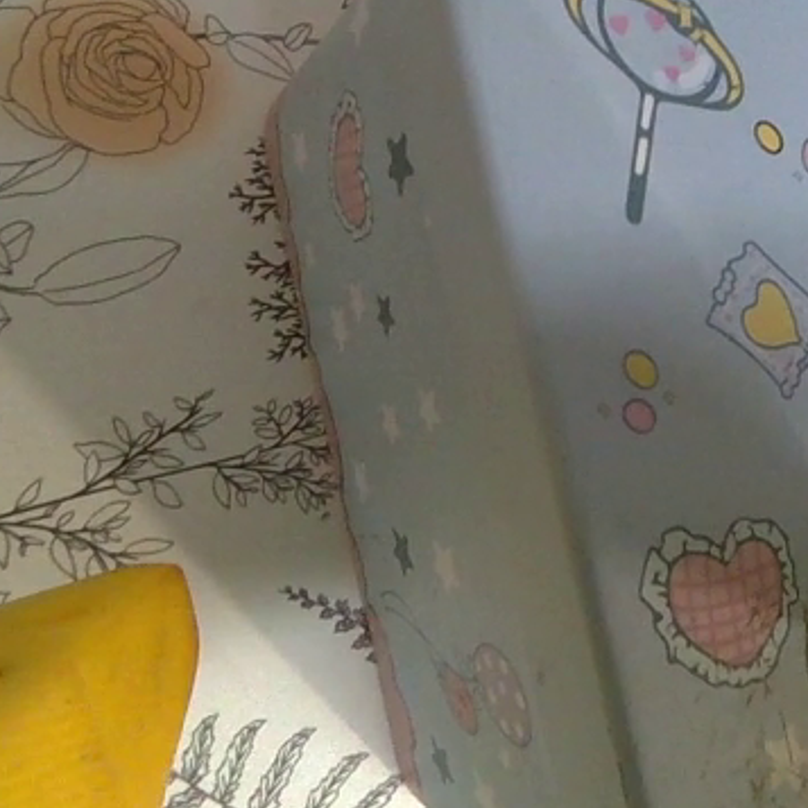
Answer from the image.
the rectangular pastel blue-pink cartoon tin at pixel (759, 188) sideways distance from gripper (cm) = right 2.3
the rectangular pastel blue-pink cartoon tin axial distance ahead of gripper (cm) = 1.8
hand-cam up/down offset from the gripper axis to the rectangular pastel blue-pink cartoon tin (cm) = up 4.0
